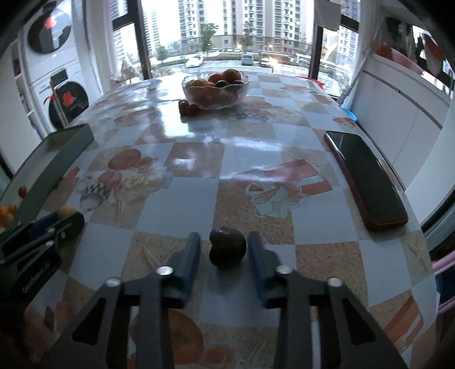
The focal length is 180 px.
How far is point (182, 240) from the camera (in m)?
0.131
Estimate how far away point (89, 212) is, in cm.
15.0
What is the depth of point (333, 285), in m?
0.062
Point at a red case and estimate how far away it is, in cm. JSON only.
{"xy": [367, 179], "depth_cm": 15.1}
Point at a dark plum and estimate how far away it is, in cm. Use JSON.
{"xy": [227, 250], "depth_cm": 10.8}
